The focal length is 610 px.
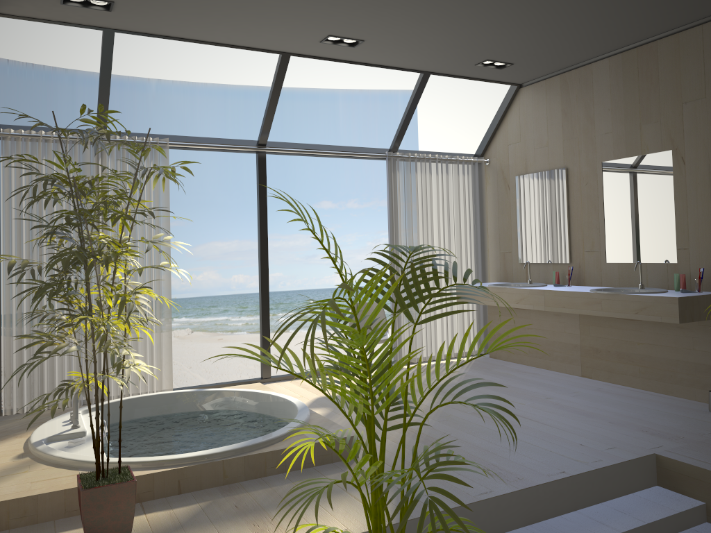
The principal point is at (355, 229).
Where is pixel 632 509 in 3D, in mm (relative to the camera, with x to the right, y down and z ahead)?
(1362, 1379, 3024)

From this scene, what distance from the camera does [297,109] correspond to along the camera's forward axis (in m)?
16.3

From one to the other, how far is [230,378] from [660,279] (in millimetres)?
12530

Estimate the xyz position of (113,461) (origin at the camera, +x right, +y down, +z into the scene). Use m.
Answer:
(-1.17, 1.12, 2.97)

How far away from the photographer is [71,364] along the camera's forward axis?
459 centimetres

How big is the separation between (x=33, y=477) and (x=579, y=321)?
4.24 metres

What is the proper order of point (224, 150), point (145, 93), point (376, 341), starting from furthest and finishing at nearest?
point (145, 93) → point (224, 150) → point (376, 341)

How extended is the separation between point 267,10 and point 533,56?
239 cm

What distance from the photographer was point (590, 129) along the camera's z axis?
5370mm

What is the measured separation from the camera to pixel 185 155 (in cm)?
1535

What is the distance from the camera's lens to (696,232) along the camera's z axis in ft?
14.8

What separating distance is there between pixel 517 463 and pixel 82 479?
6.89 ft

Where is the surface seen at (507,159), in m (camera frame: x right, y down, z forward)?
(1.56, -0.72, 6.30)

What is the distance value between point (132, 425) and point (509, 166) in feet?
13.9

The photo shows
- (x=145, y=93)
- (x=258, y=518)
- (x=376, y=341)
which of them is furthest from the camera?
(x=145, y=93)

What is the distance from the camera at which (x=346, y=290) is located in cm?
153

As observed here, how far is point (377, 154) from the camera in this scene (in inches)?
233

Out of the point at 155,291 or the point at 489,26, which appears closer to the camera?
the point at 489,26

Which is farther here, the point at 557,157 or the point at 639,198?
the point at 557,157

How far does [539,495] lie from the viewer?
292 cm

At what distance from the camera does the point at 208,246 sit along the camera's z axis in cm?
1546

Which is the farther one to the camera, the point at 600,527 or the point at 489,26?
the point at 489,26

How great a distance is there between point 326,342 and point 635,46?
15.5ft
